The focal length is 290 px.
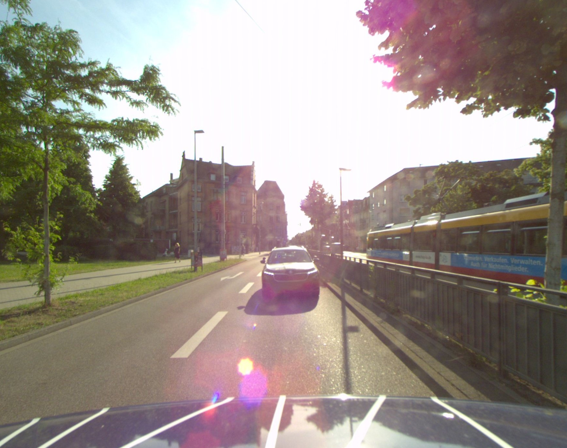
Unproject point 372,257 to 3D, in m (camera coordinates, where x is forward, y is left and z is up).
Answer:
(28.61, -8.63, -3.26)

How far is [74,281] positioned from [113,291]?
397cm

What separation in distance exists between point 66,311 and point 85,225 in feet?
80.9

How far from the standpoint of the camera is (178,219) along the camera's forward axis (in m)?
65.4

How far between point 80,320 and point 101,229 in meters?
28.5

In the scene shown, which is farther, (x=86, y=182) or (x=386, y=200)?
(x=386, y=200)

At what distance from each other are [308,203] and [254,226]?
3669cm

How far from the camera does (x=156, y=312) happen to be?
7.84 metres

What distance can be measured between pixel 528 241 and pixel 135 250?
2868 cm

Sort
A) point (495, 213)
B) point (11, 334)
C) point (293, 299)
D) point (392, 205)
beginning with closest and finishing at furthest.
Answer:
point (11, 334) → point (293, 299) → point (495, 213) → point (392, 205)

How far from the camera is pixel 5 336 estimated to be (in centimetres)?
534

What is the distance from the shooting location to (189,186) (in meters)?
51.7

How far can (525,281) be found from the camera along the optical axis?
10108mm

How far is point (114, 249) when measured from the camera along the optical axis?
95.0ft

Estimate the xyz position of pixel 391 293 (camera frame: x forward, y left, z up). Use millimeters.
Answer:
(5794, -2153, -1400)

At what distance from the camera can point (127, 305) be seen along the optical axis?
8.31 m

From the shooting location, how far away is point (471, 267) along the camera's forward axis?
13.1 meters

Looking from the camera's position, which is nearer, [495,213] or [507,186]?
[495,213]

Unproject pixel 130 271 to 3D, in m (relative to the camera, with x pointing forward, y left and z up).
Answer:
(17.55, 9.24, -2.87)

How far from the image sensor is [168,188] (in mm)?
66896

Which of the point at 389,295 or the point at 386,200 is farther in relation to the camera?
the point at 386,200

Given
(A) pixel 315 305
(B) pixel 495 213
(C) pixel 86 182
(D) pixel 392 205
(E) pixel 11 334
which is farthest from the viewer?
(D) pixel 392 205

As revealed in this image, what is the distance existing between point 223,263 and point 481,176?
122 feet
